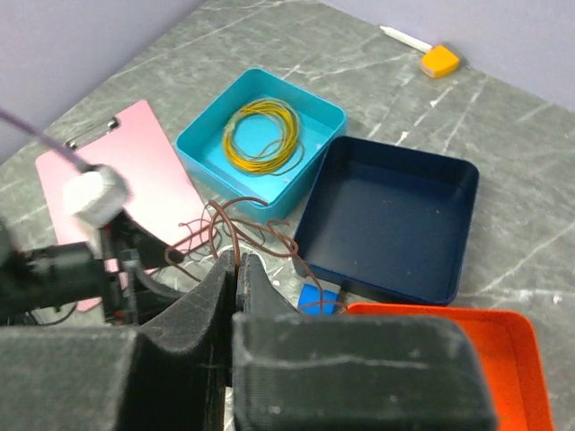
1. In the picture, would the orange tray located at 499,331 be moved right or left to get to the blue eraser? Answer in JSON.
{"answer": "left"}
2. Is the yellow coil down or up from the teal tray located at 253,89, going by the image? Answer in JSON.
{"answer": "down"}
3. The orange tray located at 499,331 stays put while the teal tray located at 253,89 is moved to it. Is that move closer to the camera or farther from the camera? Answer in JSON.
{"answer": "closer"}
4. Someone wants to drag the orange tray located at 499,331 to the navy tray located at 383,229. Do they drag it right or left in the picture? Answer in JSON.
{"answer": "left"}
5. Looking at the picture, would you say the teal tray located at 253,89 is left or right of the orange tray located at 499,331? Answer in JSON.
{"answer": "left"}
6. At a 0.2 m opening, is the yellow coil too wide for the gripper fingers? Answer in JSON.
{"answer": false}
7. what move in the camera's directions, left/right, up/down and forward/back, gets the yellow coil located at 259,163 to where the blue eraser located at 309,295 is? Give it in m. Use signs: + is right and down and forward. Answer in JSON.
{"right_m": 0.058, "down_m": 0.169, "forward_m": -0.106}
